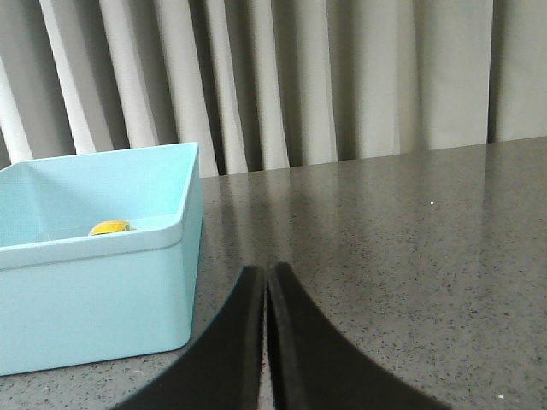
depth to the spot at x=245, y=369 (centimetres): 7
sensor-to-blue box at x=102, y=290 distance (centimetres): 28
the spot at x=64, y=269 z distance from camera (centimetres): 27
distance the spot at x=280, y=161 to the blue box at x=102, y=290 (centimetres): 53
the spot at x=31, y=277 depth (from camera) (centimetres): 27
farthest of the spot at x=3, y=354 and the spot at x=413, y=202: spot at x=413, y=202
